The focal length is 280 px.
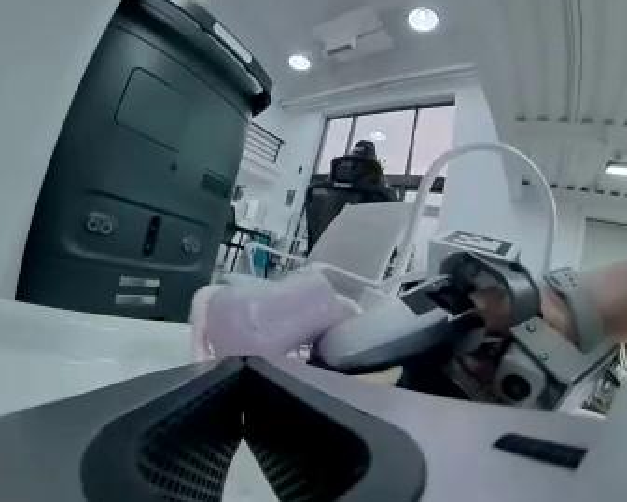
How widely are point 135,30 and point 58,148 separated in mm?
273

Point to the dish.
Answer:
(267,316)

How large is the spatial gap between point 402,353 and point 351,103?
7754 millimetres

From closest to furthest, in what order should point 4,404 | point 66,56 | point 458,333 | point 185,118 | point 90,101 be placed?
point 4,404 < point 458,333 < point 66,56 < point 90,101 < point 185,118

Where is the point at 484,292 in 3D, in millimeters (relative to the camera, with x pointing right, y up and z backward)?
(116, -29, -188)

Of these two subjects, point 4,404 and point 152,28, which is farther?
point 152,28

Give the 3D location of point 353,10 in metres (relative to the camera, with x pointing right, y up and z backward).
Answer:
(1.004, 4.410, -4.268)

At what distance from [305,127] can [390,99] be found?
2315 millimetres

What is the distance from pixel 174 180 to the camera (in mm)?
527

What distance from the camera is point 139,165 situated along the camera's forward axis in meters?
0.443

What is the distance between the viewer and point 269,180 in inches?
267.91

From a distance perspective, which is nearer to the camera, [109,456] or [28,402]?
[109,456]

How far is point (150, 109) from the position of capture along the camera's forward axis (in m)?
0.431

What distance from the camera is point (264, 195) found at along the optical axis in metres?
6.741

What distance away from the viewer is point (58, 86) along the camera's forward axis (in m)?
0.240

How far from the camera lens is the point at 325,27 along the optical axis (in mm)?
4714

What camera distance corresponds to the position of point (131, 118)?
405mm

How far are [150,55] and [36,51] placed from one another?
24.1 centimetres
